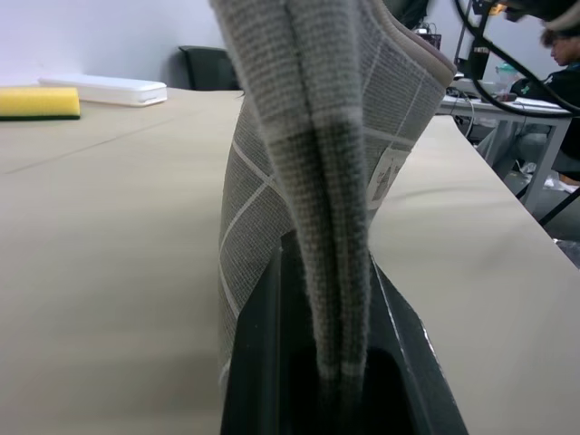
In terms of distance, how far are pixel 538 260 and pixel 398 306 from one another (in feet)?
0.73

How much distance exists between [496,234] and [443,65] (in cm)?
19.0

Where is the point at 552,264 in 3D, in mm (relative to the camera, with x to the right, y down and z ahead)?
(176, 30, 235)

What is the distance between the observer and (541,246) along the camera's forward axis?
10.02 inches

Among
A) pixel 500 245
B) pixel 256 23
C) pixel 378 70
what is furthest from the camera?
pixel 500 245

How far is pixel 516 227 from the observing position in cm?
28.2

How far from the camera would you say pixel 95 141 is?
390mm

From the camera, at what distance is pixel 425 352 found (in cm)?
6.3

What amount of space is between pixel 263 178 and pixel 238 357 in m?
0.05

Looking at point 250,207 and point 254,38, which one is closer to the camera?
point 254,38

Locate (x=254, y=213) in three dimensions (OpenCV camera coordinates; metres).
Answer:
(-0.010, -0.002, 0.104)

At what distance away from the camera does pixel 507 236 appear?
267 millimetres

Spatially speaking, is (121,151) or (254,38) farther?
(121,151)

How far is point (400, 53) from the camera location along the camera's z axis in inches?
4.07

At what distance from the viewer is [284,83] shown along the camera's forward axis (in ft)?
0.19

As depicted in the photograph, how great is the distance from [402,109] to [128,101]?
1.900ft

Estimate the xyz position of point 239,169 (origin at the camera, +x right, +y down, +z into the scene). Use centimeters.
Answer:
(-1.5, -1.6, 11.1)

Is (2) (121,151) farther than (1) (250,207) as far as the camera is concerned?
Yes

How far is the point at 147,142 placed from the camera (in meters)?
0.40

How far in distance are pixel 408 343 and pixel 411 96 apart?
0.09m

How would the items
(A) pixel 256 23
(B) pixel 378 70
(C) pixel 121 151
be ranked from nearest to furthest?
1. (A) pixel 256 23
2. (B) pixel 378 70
3. (C) pixel 121 151

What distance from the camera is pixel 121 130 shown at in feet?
1.44
